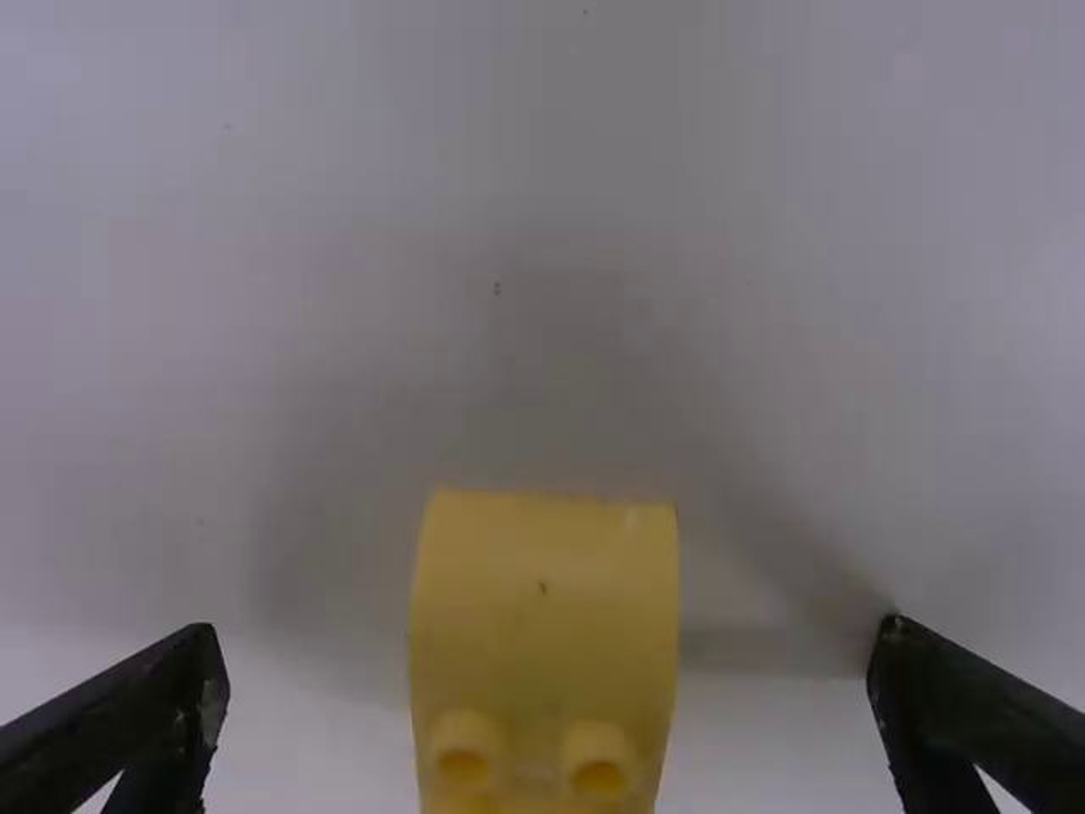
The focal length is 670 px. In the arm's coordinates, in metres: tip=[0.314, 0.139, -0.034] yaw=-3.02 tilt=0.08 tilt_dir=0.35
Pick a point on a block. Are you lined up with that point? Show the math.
Block: at (543, 630)
Going straight down, the gripper lands at: (549, 658)
Offset right in the picture ≈ 0.001 m
Offset up in the picture ≈ 0.017 m
Picture right, in the arm's axes = (cos(yaw), sin(yaw)) = (cos(-3.02), sin(-3.02)) = (-0.993, -0.121)
Picture up, in the arm's axes = (-sin(yaw), cos(yaw)) = (0.121, -0.993)
Move = offset right × picture right + offset up × picture up = 0.001 × (-0.993, -0.121) + 0.017 × (0.121, -0.993) = (0.001, -0.017) m
Goal = tip + move = (0.314, 0.139) + (0.001, -0.017) = (0.315, 0.122) m
Distance to move = √(0.001² + (-0.017)²) = 0.017 m
Lined up (within 0.02 m)? 0.017 < 0.02, so yes
